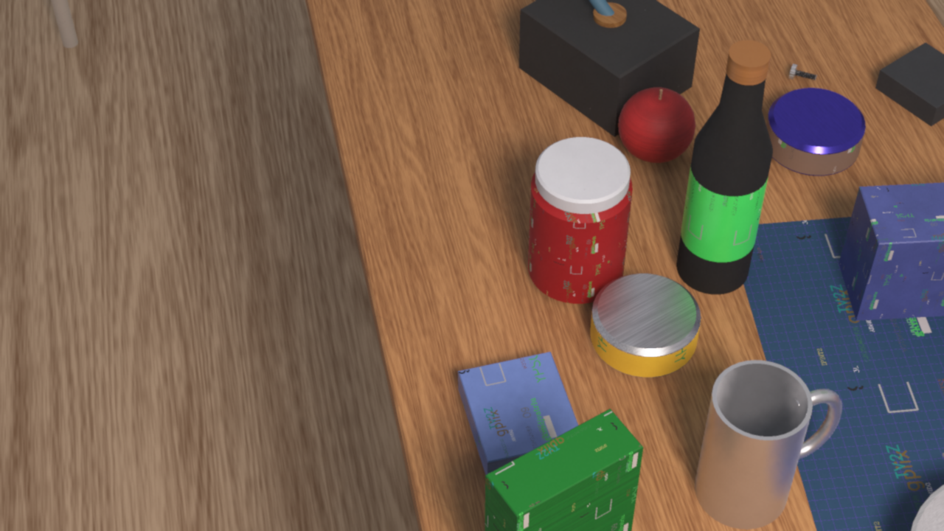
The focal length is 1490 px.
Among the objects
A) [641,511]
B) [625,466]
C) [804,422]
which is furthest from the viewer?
[641,511]

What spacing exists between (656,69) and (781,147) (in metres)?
0.130

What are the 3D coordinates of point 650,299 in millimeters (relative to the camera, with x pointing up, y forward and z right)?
(-26, 1175, 140)

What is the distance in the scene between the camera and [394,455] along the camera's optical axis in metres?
2.136

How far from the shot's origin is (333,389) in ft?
7.264

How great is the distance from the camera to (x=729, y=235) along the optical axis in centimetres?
117.0

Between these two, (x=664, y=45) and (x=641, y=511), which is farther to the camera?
(x=664, y=45)

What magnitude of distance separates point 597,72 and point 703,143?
215mm

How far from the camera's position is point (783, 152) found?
4.289 feet

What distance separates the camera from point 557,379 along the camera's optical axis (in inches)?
44.71

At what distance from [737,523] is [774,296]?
22.7 cm

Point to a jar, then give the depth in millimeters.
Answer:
[578, 218], 1139 millimeters

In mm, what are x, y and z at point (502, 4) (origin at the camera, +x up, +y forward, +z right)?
(258, 1476, 30)

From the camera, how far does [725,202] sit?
3.750 feet

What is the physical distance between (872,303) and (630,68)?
0.293 meters

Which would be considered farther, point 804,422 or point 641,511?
point 641,511

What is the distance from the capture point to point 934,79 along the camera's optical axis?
4.474 ft

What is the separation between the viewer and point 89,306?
91.49 inches
